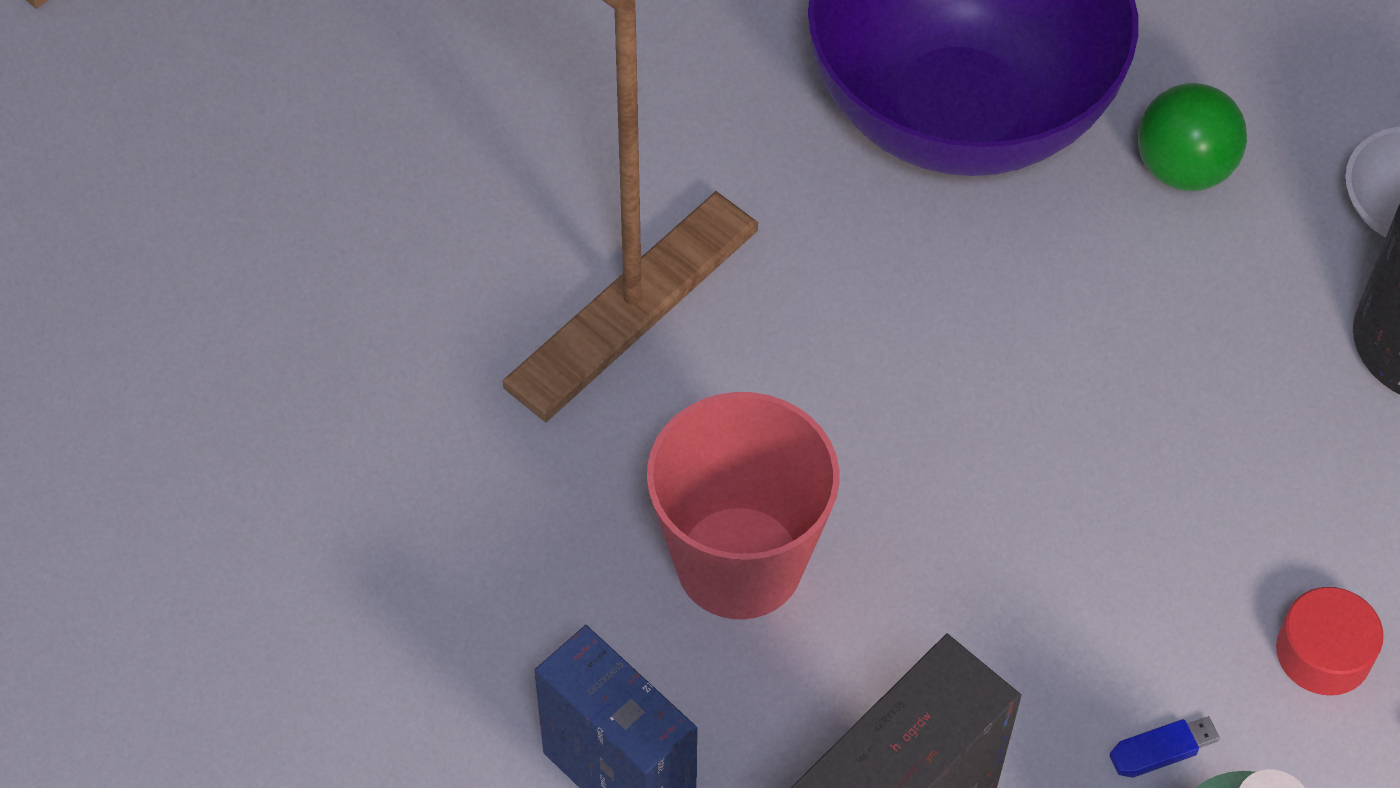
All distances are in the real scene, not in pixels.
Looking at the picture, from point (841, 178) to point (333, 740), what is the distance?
0.41m

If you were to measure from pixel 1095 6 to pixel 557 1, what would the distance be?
11.70 inches

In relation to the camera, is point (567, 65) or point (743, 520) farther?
point (567, 65)

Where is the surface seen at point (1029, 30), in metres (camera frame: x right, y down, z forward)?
(0.181, -0.199, 1.437)

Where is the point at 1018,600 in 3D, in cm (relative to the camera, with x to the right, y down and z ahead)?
(15.4, 10.0, 127.0)

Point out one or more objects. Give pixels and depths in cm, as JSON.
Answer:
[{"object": "cup", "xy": [742, 499], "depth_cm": 128.6}, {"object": "cylinder", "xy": [1329, 641], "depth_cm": 123.2}]

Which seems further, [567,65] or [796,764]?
[567,65]

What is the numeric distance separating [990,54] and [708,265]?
21.3 centimetres

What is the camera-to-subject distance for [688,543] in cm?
118.7

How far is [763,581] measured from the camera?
121.5 centimetres

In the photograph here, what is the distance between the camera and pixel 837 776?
1.04 metres

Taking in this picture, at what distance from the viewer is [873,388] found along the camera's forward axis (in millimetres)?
1333

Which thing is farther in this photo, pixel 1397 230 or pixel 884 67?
pixel 884 67

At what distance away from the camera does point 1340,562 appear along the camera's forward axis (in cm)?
128.3

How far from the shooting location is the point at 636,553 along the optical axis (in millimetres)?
1282

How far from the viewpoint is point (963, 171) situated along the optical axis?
1352 mm

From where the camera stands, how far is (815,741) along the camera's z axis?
123.1cm

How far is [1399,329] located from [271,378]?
1.851 feet
